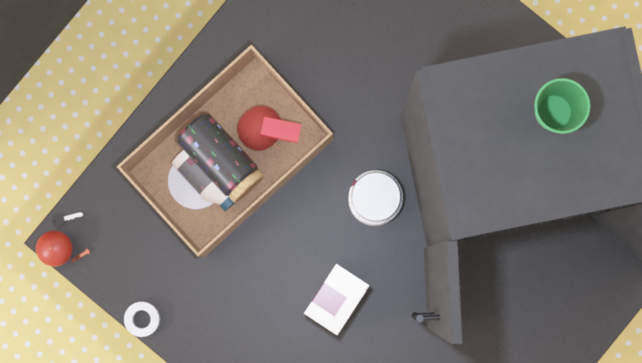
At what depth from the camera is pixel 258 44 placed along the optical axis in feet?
8.756

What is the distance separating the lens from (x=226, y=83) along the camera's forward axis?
266.0 cm

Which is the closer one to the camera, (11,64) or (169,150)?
(169,150)

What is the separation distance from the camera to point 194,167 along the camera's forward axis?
2.596 meters

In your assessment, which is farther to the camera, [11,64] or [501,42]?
[11,64]

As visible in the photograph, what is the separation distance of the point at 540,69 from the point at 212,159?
684mm

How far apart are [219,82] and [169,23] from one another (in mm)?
764

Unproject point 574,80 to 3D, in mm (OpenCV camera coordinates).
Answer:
(338, -135, 2055)

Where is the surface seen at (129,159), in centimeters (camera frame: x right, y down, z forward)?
(-31.6, -3.7, 255.0)

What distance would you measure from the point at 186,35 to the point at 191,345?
90.0 centimetres

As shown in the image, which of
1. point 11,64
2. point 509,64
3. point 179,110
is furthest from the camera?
point 11,64

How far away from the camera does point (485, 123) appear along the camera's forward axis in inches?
80.84

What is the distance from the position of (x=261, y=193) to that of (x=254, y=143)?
0.104 meters

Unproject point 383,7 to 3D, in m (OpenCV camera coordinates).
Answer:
(0.108, -0.301, 2.670)

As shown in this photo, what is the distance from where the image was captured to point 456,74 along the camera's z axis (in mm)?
2058

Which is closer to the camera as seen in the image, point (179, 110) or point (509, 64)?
point (509, 64)

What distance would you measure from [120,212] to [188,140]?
20.5 centimetres

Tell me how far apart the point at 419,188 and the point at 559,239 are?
0.290 meters

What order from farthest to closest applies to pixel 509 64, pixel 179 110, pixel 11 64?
pixel 11 64 > pixel 179 110 > pixel 509 64

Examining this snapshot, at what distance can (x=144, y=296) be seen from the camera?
8.681ft

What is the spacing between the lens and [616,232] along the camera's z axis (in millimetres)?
2583

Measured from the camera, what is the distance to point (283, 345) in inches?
103.83

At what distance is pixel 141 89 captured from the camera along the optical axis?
130.19 inches
